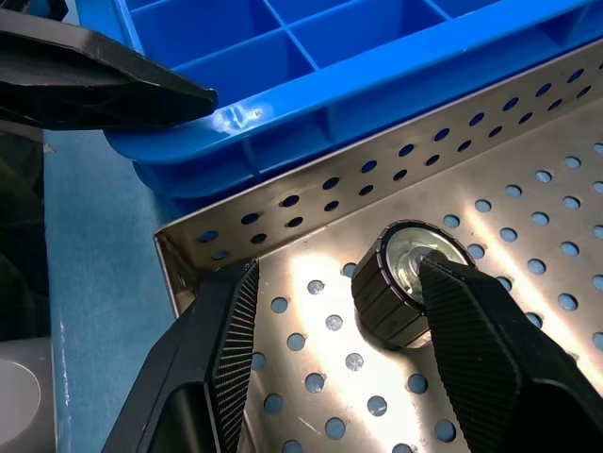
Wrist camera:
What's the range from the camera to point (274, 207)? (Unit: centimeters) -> Close to 12.7cm.
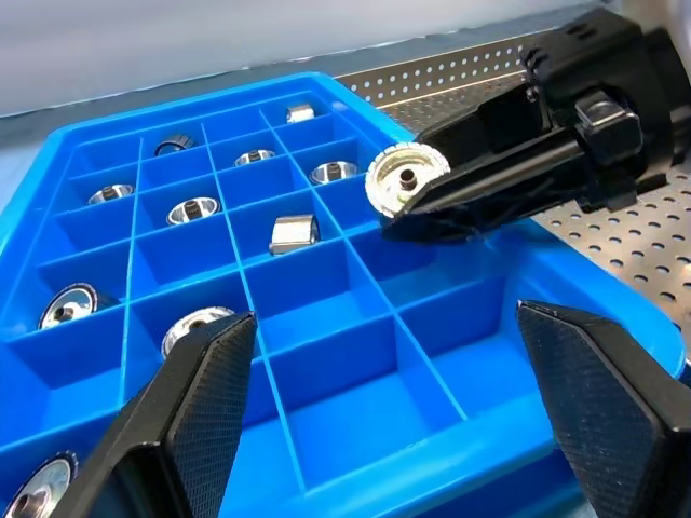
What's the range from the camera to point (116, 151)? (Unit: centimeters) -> Close to 31.4cm.
